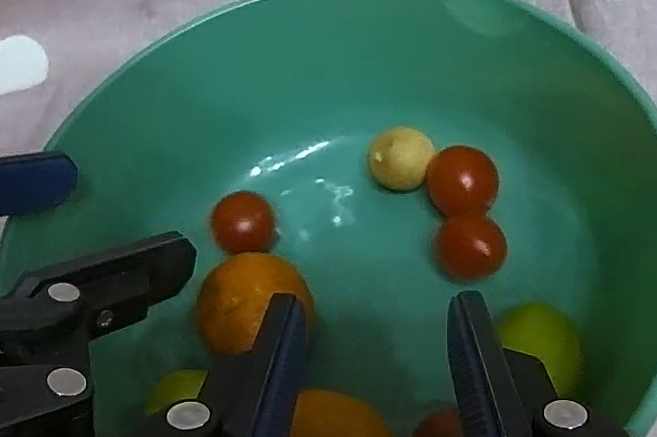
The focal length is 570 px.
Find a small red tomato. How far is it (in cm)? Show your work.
Pixel: (242, 222)
Edge pixels: (210, 224), (274, 219)
Span in the image = √((274 - 210)² + (224 - 219)²) = 64 px
Physical span ≈ 2.6 cm
Distance = focal length × physical span / span in the image = 570 × 2.6 / 64 = 23.2 cm
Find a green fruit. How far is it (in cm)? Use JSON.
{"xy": [540, 330], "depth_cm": 16.3}
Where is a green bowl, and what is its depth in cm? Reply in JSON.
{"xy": [273, 92], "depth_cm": 23.3}
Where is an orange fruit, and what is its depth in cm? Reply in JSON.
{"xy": [232, 301], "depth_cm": 17.7}
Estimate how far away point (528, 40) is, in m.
0.192
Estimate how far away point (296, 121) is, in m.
0.242
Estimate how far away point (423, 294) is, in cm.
20.9
